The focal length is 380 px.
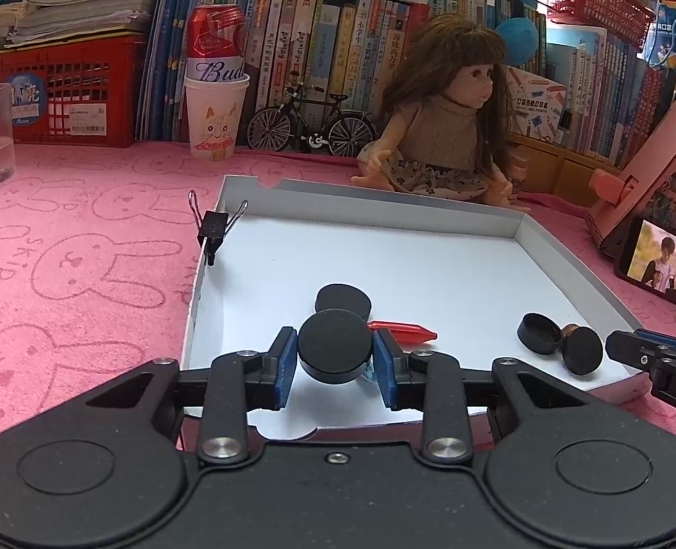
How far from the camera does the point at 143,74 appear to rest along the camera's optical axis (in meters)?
0.396

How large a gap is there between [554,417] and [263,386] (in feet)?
0.242

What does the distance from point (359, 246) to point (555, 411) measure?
0.246 metres

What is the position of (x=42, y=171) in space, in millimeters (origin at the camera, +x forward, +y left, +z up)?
(323, 329, 107)

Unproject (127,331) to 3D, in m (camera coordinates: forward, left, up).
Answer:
(0.185, 0.114, -0.033)

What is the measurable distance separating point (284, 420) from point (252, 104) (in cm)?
43.3

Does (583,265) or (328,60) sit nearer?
(583,265)

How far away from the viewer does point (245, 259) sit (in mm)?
258

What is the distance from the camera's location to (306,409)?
0.171 metres

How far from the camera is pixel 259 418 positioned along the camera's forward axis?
16.0cm

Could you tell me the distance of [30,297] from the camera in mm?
180

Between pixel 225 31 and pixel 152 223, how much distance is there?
22.1 centimetres

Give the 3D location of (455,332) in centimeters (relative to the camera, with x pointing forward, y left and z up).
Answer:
(23.8, -7.5, -3.8)

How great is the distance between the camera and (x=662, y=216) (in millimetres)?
357

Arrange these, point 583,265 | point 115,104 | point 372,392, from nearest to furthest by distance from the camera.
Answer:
point 372,392 → point 583,265 → point 115,104

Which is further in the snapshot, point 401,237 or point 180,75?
point 180,75

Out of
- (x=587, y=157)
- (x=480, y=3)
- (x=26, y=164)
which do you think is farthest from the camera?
(x=587, y=157)

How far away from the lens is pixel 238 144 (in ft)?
1.590

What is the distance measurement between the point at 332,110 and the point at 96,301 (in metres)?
0.391

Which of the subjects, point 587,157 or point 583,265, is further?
point 587,157

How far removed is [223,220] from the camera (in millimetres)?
229

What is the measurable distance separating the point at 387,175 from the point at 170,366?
35.7 cm

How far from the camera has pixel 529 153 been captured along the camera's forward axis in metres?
0.507
